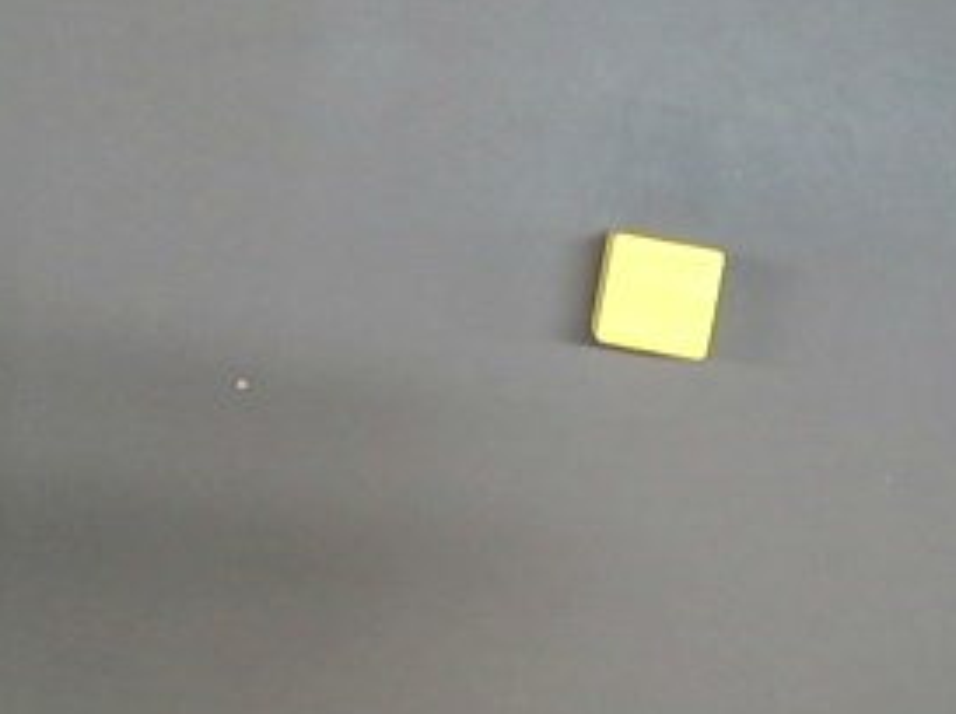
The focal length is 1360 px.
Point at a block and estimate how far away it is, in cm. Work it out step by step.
Pixel: (660, 295)
Edge pixels: (592, 286), (723, 306)
Size in pixels = √((723 − 592)² + (306 − 286)²) = 133 px
Physical size ≈ 5.8 cm
Distance from the camera = focal length × physical size / size in pixels = 1360 × 5.8 / 133 = 59.3 cm
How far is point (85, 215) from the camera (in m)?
0.635
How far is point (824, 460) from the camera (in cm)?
65.0
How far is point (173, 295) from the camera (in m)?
0.639
